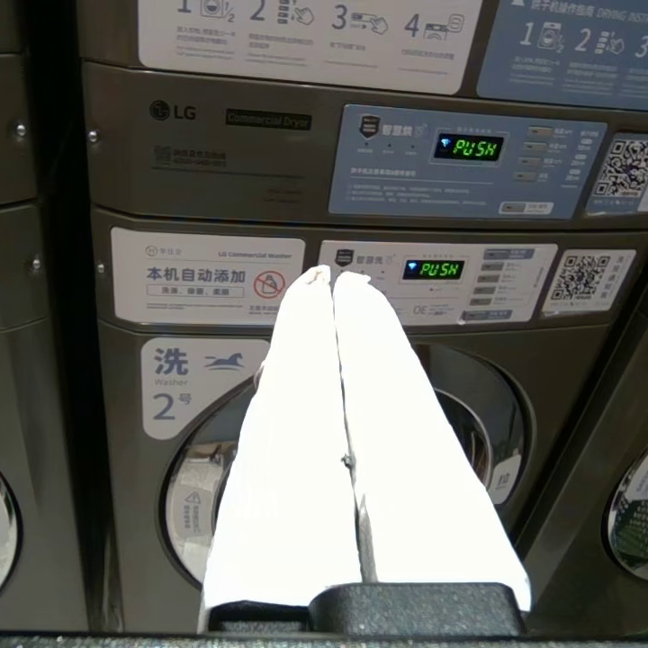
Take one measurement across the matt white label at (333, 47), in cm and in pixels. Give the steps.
Actual size: about 28.5 cm
Edges: (139, 47), (470, 47)
Size in the image = 470 - 139 = 331 px
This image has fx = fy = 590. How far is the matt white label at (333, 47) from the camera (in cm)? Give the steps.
Depth = focal length * actual size / size in the image = 590 * 28.5 / 331 = 50.8 cm
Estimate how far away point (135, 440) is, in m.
0.73
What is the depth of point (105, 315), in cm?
63.2
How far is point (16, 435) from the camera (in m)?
0.71
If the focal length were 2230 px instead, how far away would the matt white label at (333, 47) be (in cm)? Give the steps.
Depth = focal length * actual size / size in the image = 2230 * 28.5 / 331 = 192.0 cm
